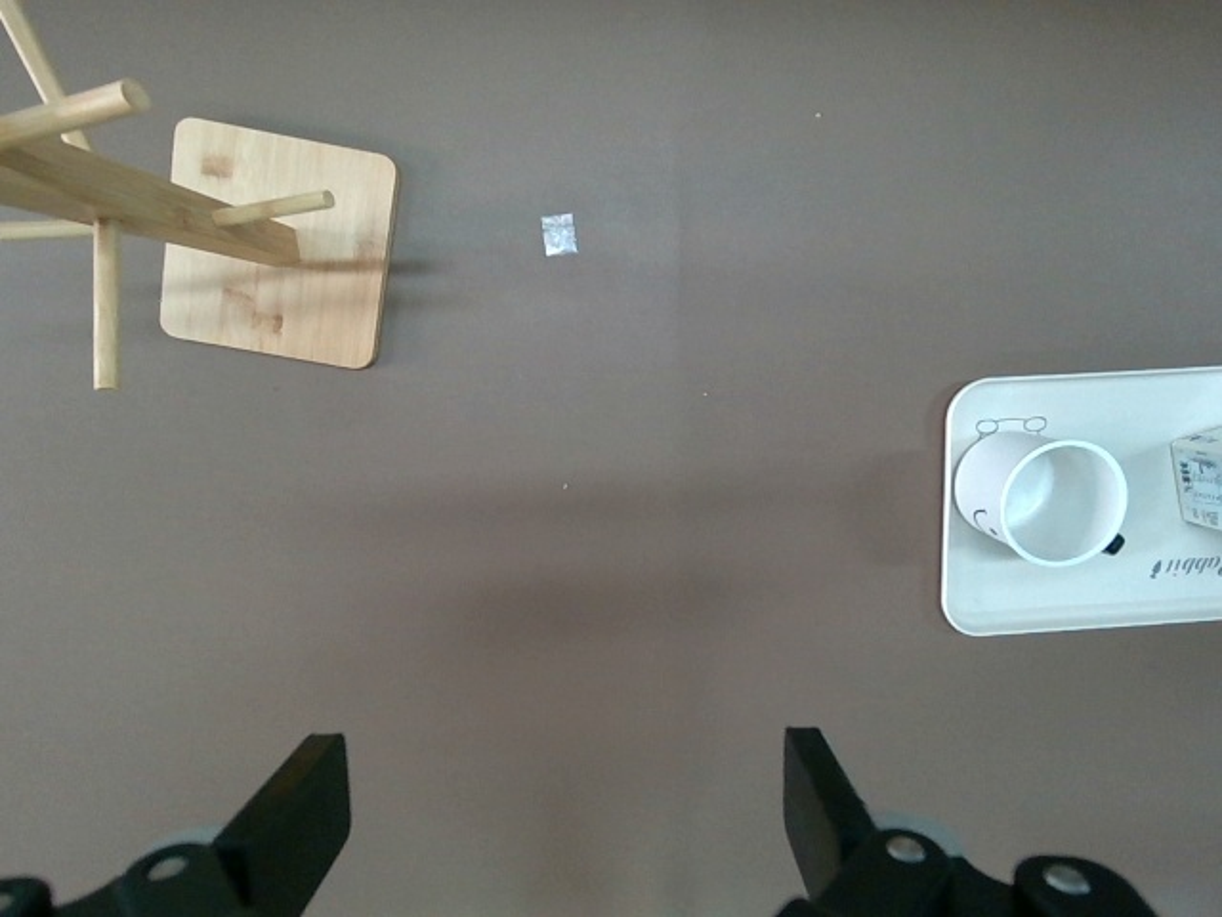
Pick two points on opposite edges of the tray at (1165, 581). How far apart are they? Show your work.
Real span ~ 21.9 cm
Edges: (1076, 375), (1088, 627)
Span in pixels = sqrt((1088 - 1076)**2 + (627 - 375)**2) = 252 px
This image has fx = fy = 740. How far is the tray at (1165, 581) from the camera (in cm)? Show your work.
Distance from the camera = focal length * real span / span in pixels = 740 * 21.9 / 252 = 64.3 cm
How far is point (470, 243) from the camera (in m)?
0.56
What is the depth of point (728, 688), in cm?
63.3
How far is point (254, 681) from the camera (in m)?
0.61
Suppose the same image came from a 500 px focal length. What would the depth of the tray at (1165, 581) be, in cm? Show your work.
Distance from the camera = focal length * real span / span in pixels = 500 * 21.9 / 252 = 43.5 cm
